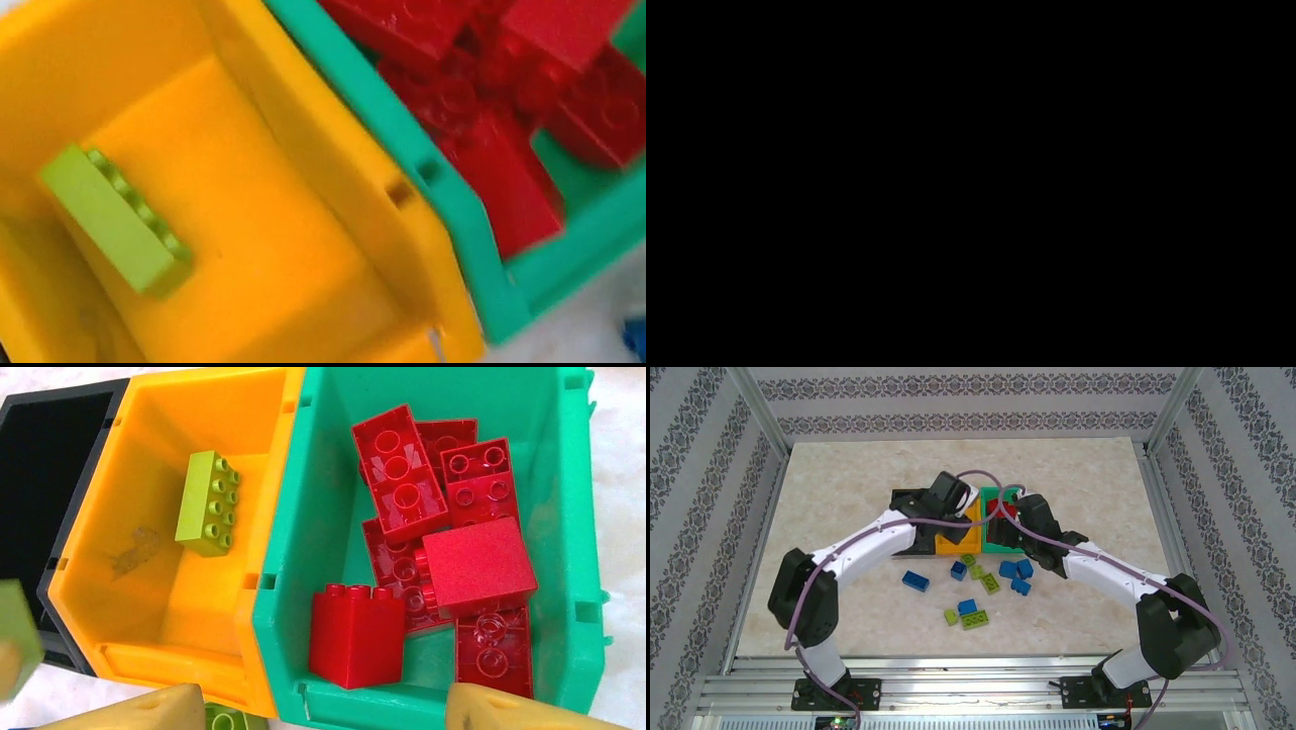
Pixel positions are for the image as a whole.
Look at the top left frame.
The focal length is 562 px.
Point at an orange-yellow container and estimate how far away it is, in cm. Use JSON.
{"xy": [296, 243], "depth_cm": 23.3}
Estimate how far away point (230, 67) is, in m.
0.237
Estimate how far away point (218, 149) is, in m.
0.243
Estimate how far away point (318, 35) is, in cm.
16.4
